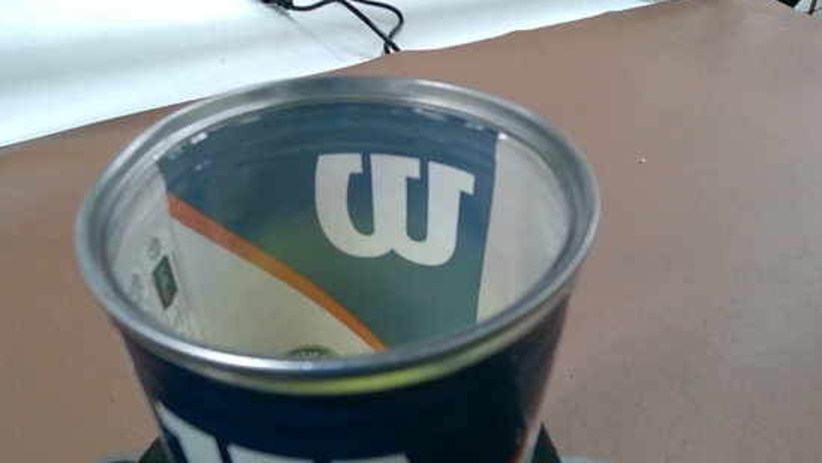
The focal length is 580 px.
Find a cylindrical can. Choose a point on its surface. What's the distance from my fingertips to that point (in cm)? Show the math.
Where the fingertips would meet: pixel (363, 437), depth: about 16.4 cm
Cylindrical can: pixel (330, 262), depth: about 14.2 cm
Forward = object depth - fingertip depth = 14.2 - 16.4 = -2.2 cm
Right of the fingertips: about -0.7 cm
Down from the fingertips: about -5.1 cm
Straight-line distance = sqrt(forward^2 + right^2 + down^2) = sqrt((-2.2)^2 + (-0.7)^2 + (-5.1)^2) = 5.6 cm
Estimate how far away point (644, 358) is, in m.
0.334
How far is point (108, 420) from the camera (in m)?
0.272
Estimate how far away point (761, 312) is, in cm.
37.3
